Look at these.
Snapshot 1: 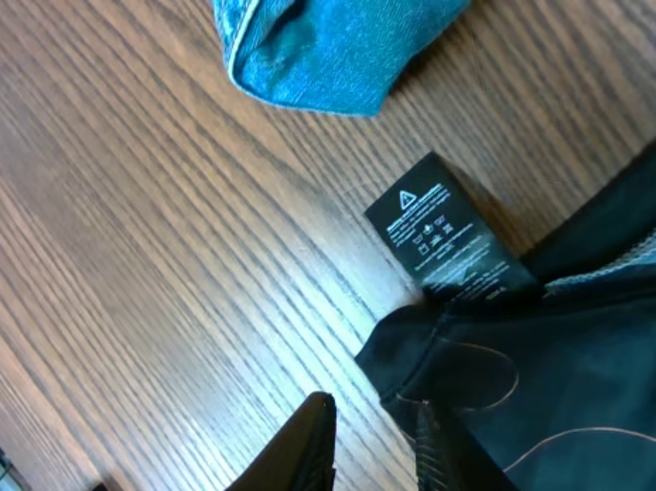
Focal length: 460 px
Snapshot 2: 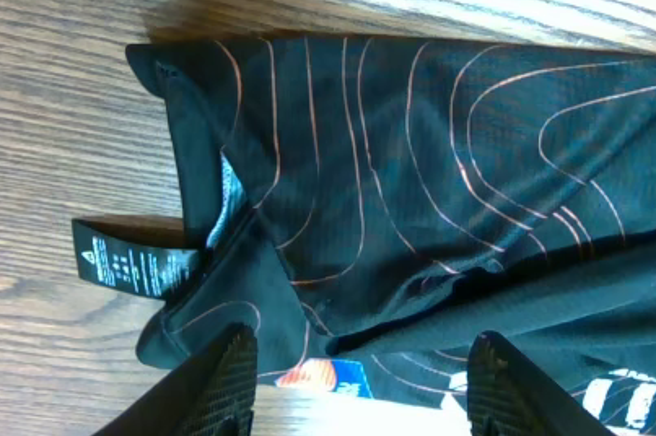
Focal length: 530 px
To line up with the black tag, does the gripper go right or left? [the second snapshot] left
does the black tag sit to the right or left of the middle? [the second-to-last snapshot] right
